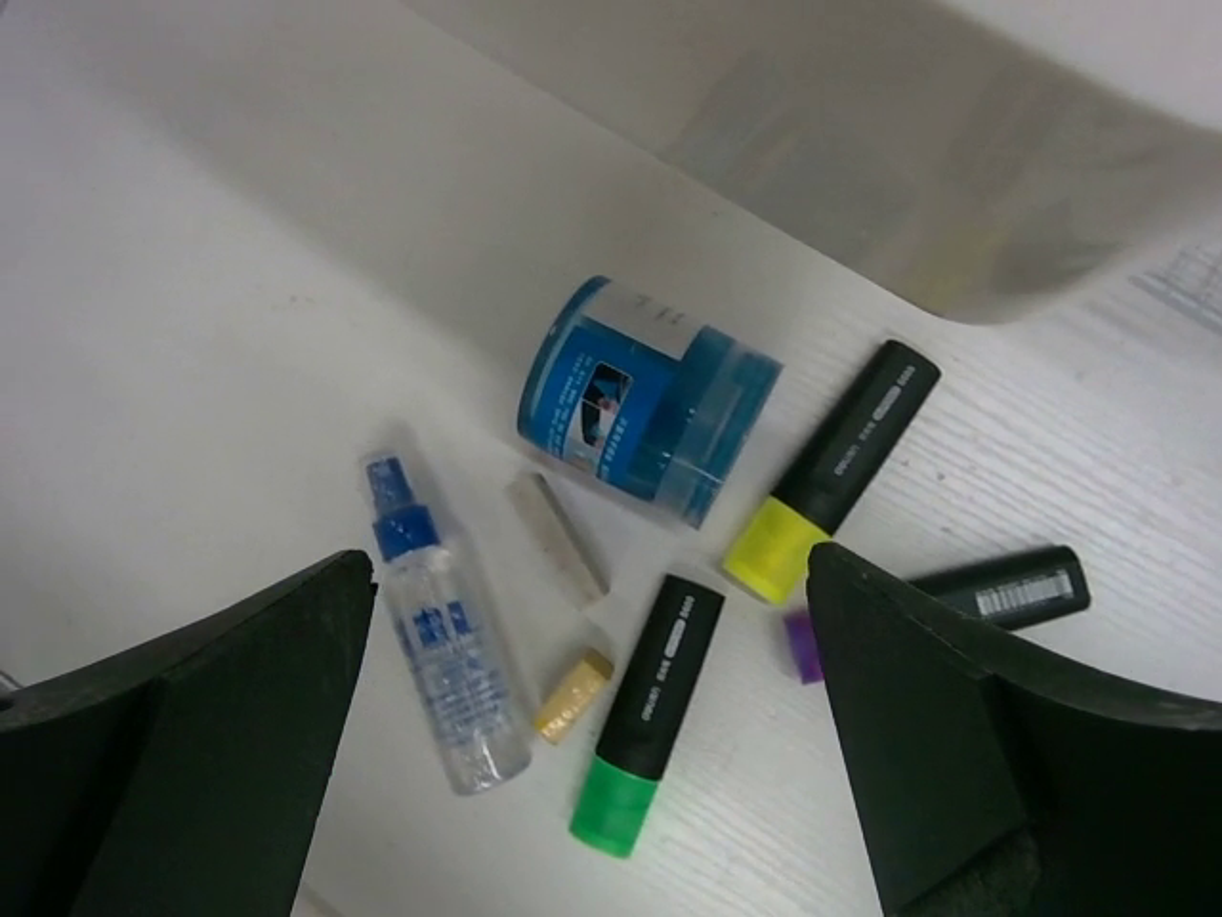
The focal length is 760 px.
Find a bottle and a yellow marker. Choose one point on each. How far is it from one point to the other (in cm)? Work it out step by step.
Bottle: pixel (451, 648), depth ≈ 28.2 cm
Yellow marker: pixel (837, 463), depth ≈ 27.0 cm
Offset across the image ≈ 15.7 cm
Depth offset = 28.2 - 27.0 = 1.2 cm
Straight-line distance = sqrt(offset across the image^2 + depth offset^2) = sqrt(15.7^2 + 1.2^2) = 15.7 cm
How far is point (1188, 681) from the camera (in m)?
0.265
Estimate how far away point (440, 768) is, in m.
0.302
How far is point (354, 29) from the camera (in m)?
0.317
